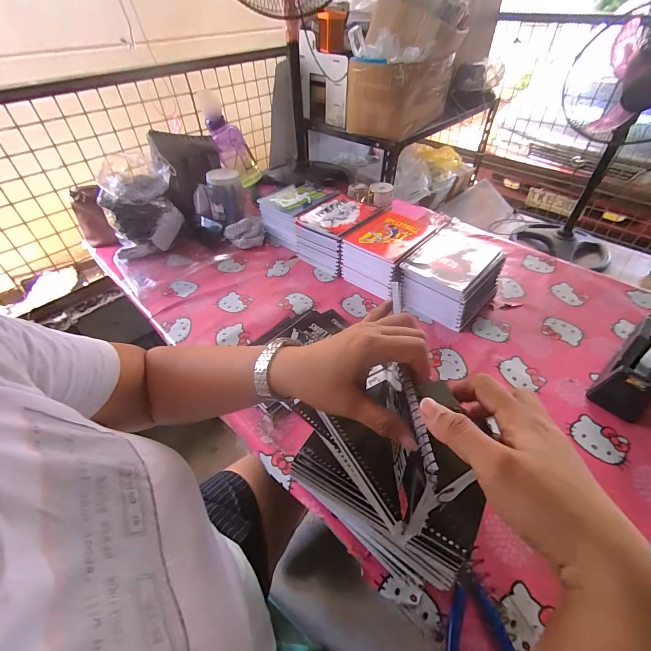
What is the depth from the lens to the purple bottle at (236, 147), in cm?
121.9
